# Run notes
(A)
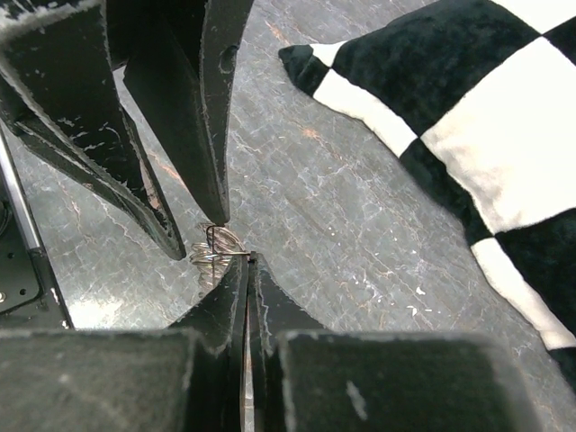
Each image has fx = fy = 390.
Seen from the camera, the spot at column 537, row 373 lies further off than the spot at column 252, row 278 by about 34.2 cm.
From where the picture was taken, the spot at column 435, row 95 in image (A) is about 42.8 cm away.
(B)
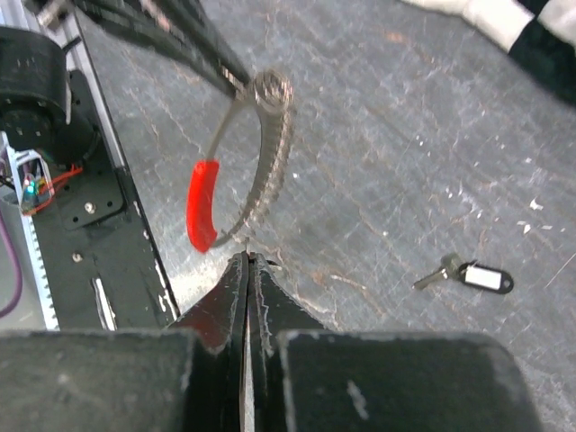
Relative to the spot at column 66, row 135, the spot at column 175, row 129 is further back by 6.9 cm.
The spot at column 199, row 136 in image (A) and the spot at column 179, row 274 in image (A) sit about 29.3 cm from each other.
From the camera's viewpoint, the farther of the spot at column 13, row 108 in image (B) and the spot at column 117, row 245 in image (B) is the spot at column 117, row 245 in image (B).
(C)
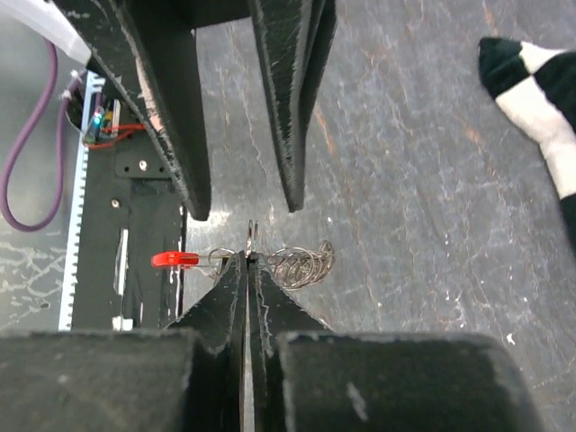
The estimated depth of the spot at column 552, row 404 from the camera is 42.2 cm.
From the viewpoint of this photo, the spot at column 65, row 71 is 45.1 cm away.
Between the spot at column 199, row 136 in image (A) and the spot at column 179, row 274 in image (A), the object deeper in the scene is the spot at column 179, row 274 in image (A).
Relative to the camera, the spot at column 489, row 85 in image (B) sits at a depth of 42.6 cm.
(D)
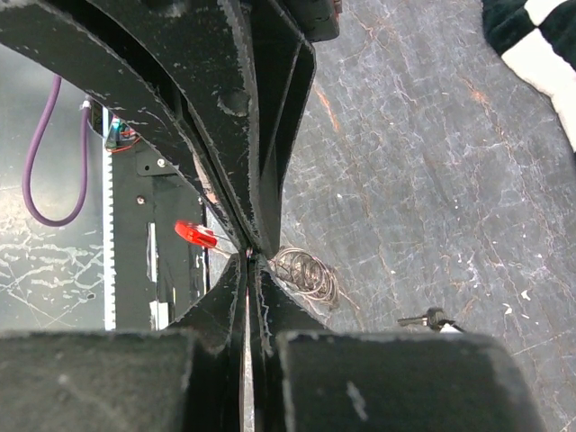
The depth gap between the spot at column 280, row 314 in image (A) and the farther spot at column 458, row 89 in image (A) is 32.2 cm.
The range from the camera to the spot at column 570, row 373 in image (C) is 43.0 cm.
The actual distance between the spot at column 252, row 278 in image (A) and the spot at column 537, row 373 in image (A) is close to 47.4 cm.
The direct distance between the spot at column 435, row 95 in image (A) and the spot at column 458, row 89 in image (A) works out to 2.4 cm.
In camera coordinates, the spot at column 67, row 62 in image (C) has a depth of 45.4 cm.
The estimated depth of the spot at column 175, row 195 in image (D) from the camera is 46.8 cm.
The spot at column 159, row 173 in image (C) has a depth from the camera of 42.6 cm.
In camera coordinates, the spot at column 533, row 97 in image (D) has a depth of 47.3 cm.
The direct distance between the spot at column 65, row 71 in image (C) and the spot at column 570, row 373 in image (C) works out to 66.0 cm.
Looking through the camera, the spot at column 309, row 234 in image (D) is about 46.1 cm away.
